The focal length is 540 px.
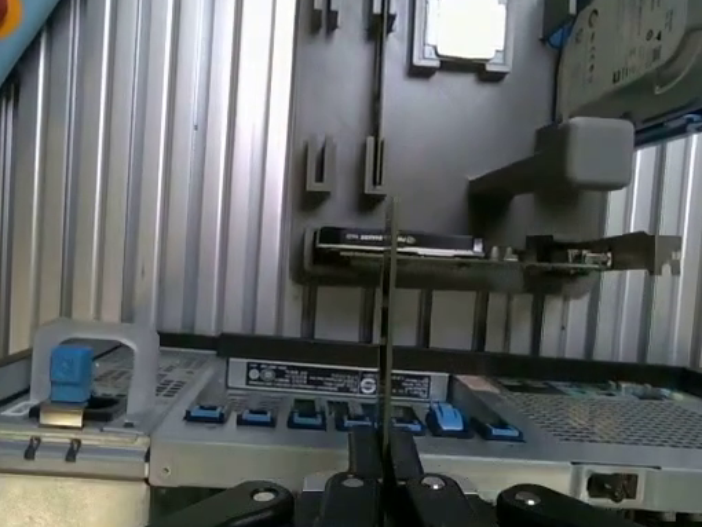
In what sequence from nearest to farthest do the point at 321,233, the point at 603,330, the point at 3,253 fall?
the point at 321,233 → the point at 3,253 → the point at 603,330

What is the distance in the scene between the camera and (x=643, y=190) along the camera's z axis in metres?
0.386

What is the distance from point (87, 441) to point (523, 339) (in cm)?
28.5

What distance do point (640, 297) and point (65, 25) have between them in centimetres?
43.0

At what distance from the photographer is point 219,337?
1.143ft

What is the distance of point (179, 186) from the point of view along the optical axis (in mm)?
354

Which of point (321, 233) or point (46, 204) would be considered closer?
point (321, 233)

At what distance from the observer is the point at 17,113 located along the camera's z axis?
347mm

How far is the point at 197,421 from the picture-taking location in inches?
8.28

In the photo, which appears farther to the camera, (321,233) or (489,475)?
(321,233)

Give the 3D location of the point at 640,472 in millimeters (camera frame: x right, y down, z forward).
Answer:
(111, 80, 206)

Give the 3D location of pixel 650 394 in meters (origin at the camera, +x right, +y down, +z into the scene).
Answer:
(0.188, 0.082, 0.340)

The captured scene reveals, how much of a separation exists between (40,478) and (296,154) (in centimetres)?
24.0

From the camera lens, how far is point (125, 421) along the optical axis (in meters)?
0.202

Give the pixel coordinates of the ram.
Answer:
(387, 335)

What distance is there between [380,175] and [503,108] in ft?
0.326

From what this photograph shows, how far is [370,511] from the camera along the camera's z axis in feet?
0.312

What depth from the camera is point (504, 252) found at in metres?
0.297
